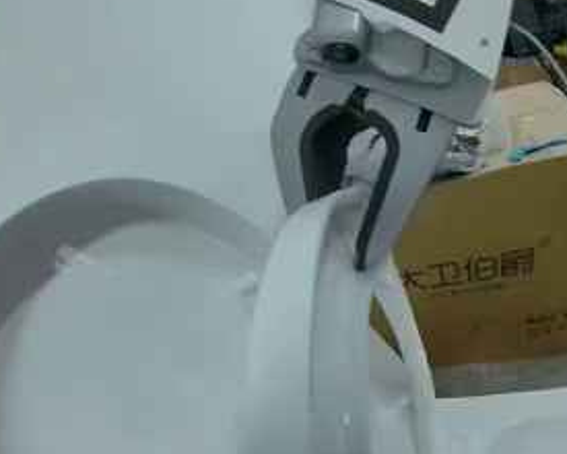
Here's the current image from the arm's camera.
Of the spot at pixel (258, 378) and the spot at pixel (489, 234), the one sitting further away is the spot at pixel (489, 234).
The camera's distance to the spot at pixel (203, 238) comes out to 28.7 cm.
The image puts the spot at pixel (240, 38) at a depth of 90.0 cm.
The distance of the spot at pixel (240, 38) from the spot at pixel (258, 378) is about 101.7 cm.
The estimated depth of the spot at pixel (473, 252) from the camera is 64.2 cm.
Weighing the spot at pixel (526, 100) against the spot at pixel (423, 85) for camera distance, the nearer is the spot at pixel (423, 85).
